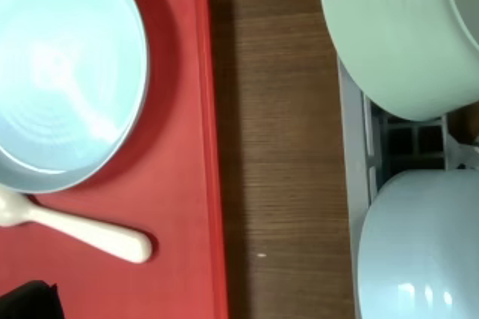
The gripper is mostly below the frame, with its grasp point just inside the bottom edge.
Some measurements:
**How far should you strafe to line up with the spoon near (6, 205) in mm?**
left 214mm

**Would you say the light blue plate near (42, 50) is less than 200mm from the gripper's fingertips?**
no

**What's the approach distance from the fingertips to the spoon near (6, 205) in mm?**
237mm

